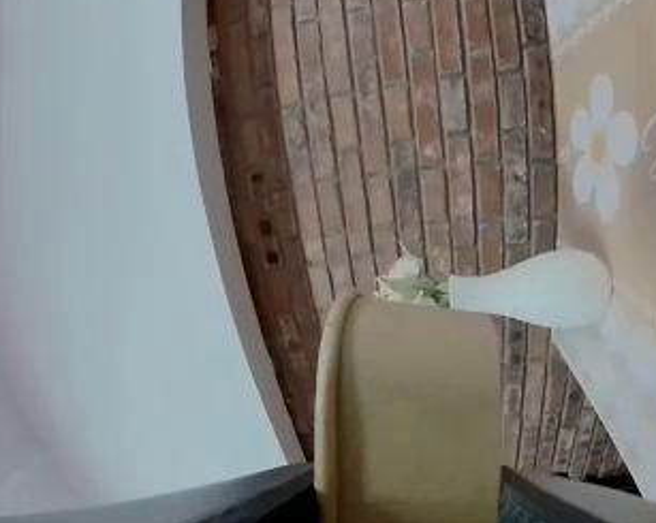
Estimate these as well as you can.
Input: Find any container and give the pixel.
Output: (x=409, y=449)
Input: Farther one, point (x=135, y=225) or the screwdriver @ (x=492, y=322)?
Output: Screwdriver not visible.
